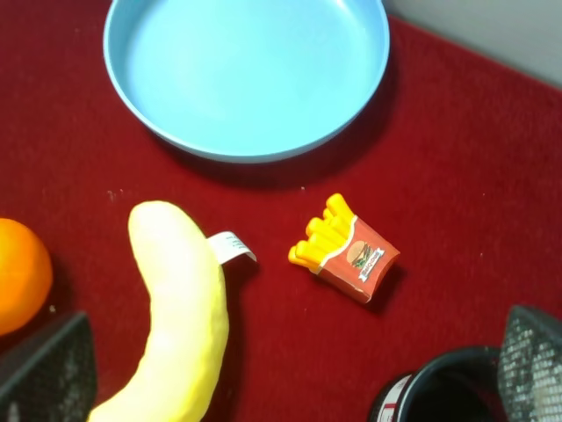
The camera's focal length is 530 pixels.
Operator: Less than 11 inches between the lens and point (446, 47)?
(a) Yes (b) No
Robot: b
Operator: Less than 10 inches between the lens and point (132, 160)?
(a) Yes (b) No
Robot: b
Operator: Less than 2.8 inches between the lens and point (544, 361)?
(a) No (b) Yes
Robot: a
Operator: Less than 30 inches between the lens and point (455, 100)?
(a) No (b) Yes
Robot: b
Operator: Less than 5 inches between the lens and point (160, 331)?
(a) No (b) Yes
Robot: a
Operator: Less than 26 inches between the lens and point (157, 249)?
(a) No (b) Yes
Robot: b
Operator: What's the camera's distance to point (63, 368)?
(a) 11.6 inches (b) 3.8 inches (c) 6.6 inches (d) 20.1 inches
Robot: b
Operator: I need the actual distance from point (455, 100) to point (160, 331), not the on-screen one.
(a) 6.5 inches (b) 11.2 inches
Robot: b
